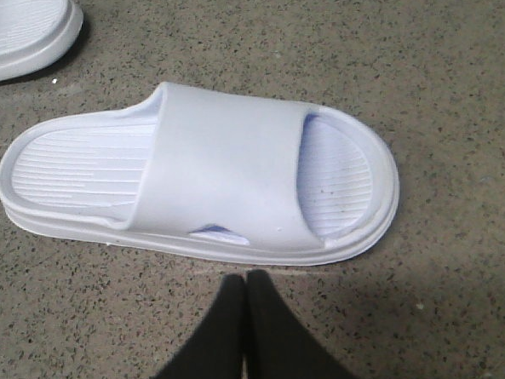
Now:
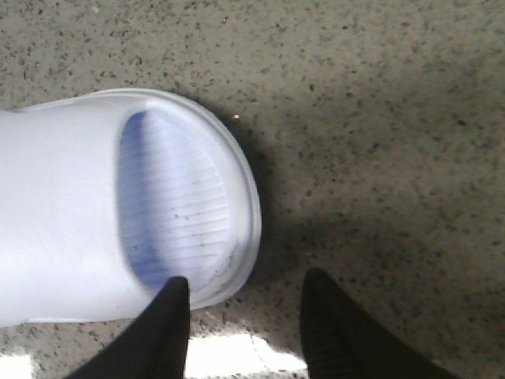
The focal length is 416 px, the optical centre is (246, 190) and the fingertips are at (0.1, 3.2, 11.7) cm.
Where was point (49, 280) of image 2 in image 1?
[242, 196]
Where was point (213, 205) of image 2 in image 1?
[358, 185]
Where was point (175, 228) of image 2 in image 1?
[319, 199]
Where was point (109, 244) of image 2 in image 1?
[287, 184]
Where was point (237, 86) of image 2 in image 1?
[379, 119]
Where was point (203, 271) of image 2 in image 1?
[341, 229]
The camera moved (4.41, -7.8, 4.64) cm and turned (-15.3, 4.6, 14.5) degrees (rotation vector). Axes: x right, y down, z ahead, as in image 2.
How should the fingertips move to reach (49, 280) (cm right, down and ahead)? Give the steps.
Match in image 1: (242, 196)
Lens distortion: small
Corrected for the turn = (242, 196) rotated by (15.3, -4.6, -14.5) degrees = (195, 89)
Disparity in y = 89 − 280 = -191 px
Pixels from centre = 89 − 190 = -101 px
Depth = (focal length × move down − pixels from centre × move ahead) / disparity = (416 × (-7.8) − (-101) × 4.64) / (-191) = (-3244.8 − (-468.64)) / (-191) = -2776.16 / (-191) = 14.5 cm
Right of the camera = (x − centre x) × depth / focal length = (49 − 246) × 14.5 / 416 = -6.9 cm
Down from the camera = (y − centre y) × depth / focal length = (280 − 190) × 14.5 / 416 = 3.1 cm
Offset = (right, down, depth) − fingertips = (-6.9, 3.1, 14.5) − (0.1, 3.2, 11.7) = (-7.0, -0.1, 2.8) cm
If I closed now, would that point be between the fingertips? no
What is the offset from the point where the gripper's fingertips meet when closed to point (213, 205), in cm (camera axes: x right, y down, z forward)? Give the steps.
Match in image 1: (358, 185)
Lens distortion: small
Corrected for the turn = (358, 185) rotated by (15.3, -4.6, -14.5) degrees = (308, 48)
Disparity in y = 48 − 205 = -157 px
Pixels from centre = 48 − 190 = -142 px
Depth = (focal length × move down − pixels from centre × move ahead) / disparity = (416 × (-7.8) − (-142) × 4.64) / (-157) = (-3244.8 − (-658.88)) / (-157) = -2585.92 / (-157) = 16.5 cm
Right of the camera = (x − centre x) × depth / focal length = (213 − 246) × 16.5 / 416 = -1.3 cm
Down from the camera = (y − centre y) × depth / focal length = (205 − 190) × 16.5 / 416 = 0.6 cm
Offset = (right, down, depth) − fingertips = (-1.3, 0.6, 16.5) − (0.1, 3.2, 11.7) = (-1.4, -2.6, 4.8) cm
If I closed now, would that point be between the fingertips? no
